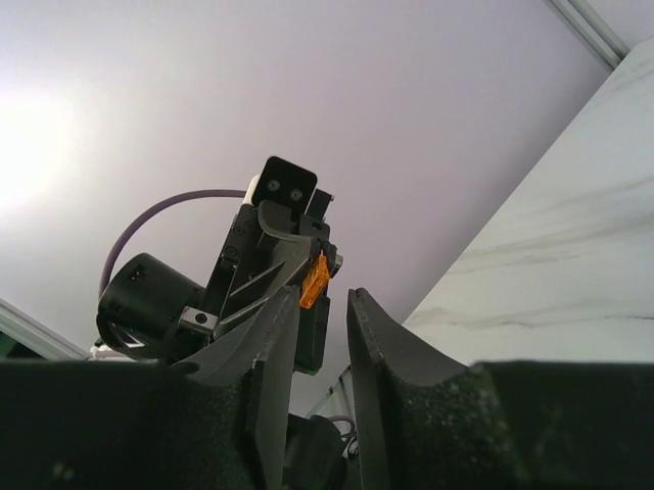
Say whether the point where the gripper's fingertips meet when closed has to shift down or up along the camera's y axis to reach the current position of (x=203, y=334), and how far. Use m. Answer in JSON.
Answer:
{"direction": "down", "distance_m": 0.028}

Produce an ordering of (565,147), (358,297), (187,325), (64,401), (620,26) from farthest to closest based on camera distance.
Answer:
(620,26) → (565,147) → (187,325) → (358,297) → (64,401)

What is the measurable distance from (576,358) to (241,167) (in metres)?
0.578

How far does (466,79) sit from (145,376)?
2.637 feet

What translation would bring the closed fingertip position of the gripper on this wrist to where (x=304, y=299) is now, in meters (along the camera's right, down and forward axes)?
(-0.005, 0.003, 0.015)

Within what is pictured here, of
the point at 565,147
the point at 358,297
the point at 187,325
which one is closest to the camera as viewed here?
the point at 358,297

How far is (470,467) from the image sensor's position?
3.6 centimetres

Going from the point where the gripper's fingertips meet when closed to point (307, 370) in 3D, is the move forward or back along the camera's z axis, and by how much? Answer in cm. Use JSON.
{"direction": "forward", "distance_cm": 6.7}

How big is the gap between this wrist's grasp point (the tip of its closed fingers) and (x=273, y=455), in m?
0.070

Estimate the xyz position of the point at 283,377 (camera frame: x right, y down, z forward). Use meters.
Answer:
(-0.011, 0.032, 0.099)

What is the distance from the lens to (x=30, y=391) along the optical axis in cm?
3.2

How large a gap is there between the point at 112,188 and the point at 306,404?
21.91 inches

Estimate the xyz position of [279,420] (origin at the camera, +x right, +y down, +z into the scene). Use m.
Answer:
(-0.012, 0.040, 0.093)

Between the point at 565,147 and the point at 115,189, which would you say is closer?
the point at 565,147

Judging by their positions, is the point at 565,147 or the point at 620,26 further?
the point at 620,26

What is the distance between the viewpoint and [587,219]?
0.487 meters

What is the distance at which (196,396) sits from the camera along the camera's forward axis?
0.140 ft

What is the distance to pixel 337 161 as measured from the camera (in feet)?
2.403

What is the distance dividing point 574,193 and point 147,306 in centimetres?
54.3

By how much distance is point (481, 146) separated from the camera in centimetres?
74.6

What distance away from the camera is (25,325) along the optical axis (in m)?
0.734

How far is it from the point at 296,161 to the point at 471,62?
0.363 meters

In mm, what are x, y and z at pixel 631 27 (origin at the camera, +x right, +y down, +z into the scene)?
(531, -390, 703)

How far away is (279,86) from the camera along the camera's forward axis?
2.298 feet

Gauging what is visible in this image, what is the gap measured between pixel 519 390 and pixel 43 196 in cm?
85.5

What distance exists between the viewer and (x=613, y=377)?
0.108 ft

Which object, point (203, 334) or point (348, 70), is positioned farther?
point (348, 70)
